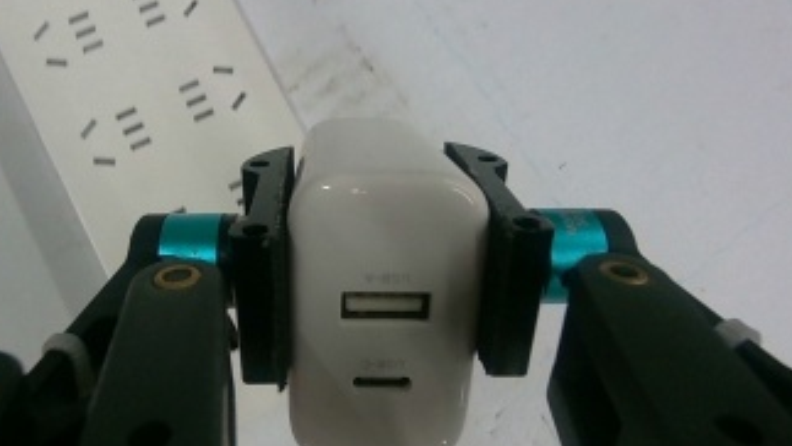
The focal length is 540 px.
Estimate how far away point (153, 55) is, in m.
0.200
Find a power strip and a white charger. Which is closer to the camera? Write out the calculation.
Power strip: at (140, 69), depth ≈ 19.8 cm
White charger: at (388, 209), depth ≈ 8.7 cm
Comparison: 8.7 < 19.8
Closer: white charger
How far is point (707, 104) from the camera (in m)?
0.258
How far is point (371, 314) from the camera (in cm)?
9.2
